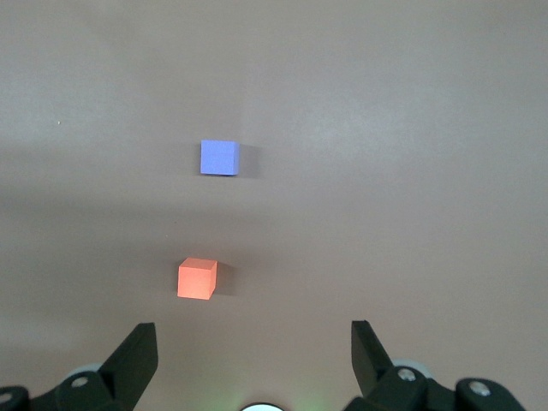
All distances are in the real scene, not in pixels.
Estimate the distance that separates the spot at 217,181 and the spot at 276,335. about 34.5 cm
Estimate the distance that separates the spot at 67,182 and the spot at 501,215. about 87.4 cm
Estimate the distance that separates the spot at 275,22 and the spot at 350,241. about 44.3 cm
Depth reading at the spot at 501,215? about 64.1 cm
